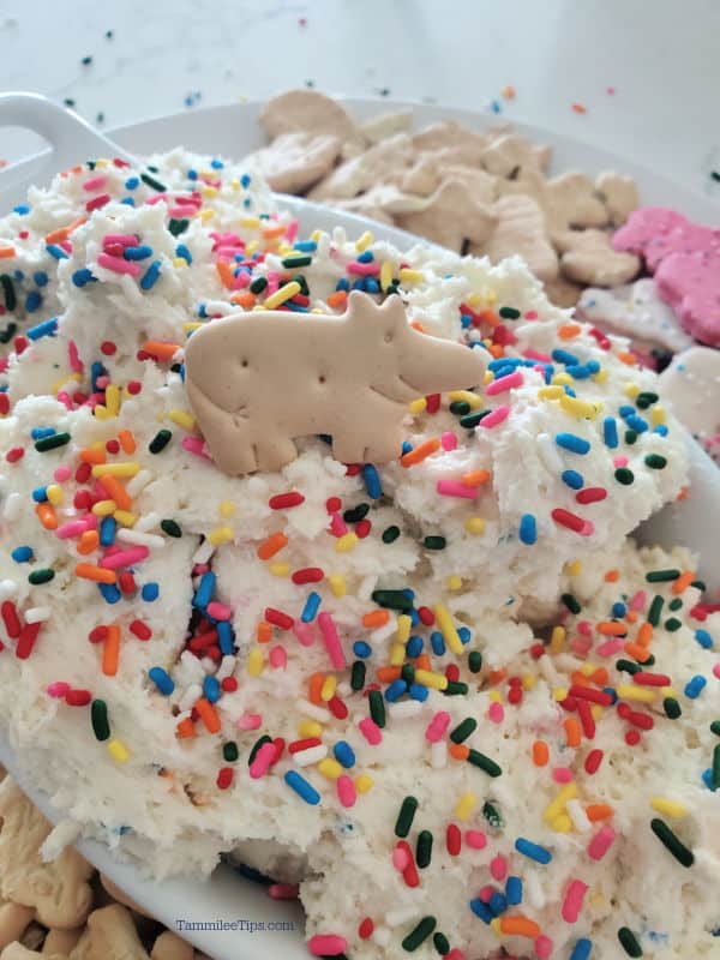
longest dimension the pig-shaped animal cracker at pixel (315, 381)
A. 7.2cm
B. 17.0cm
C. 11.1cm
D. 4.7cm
D
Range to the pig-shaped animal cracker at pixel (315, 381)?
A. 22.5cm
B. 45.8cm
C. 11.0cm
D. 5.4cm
A
